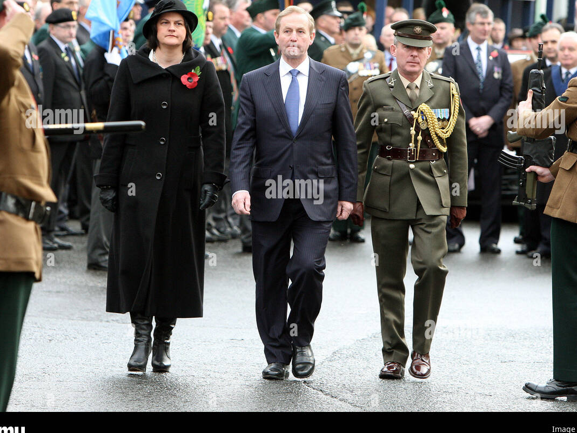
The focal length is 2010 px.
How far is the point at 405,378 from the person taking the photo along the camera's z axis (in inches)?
473

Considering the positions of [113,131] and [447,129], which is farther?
[447,129]

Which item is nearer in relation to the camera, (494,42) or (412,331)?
(412,331)

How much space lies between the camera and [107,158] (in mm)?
12089

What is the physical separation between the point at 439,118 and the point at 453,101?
20 cm

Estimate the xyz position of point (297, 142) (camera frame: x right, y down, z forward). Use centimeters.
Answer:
(6, -43, 1184)

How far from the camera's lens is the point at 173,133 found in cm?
1210

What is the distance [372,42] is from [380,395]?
55.7ft

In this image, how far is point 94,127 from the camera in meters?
8.09

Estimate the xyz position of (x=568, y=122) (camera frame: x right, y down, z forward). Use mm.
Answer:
(1538, -514, 11042)

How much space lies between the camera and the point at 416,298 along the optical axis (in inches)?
480

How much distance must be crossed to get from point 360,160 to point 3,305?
196 inches

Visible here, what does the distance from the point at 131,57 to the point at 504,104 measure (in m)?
10.0

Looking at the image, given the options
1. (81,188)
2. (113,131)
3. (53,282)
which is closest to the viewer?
(113,131)

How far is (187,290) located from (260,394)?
4.10 ft

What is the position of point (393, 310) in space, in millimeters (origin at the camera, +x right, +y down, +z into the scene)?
(641, 573, 12241)

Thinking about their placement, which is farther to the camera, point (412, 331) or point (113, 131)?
point (412, 331)

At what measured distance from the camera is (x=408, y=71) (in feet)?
40.3

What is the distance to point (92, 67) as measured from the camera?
17879 millimetres

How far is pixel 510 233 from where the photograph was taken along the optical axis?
25.4 meters

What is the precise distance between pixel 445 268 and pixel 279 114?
1.39 meters

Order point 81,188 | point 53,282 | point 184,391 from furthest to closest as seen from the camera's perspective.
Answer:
point 81,188 > point 53,282 > point 184,391

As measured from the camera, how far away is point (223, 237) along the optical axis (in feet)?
74.0
